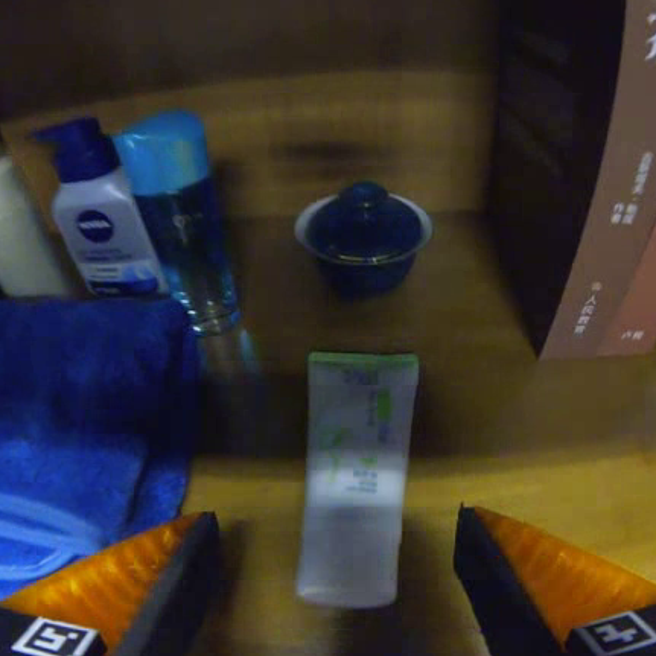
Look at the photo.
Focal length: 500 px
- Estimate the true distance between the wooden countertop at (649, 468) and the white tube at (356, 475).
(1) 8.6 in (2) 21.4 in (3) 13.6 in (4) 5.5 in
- 4
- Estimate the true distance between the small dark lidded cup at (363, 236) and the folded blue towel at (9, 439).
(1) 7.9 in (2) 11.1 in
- 1
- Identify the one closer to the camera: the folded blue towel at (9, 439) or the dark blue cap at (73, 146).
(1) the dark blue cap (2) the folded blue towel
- 2
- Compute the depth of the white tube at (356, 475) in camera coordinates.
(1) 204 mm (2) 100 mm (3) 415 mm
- 1
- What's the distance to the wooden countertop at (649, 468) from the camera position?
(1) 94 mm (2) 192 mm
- 2
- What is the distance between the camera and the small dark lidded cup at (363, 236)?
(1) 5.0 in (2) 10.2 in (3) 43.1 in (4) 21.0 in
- 2
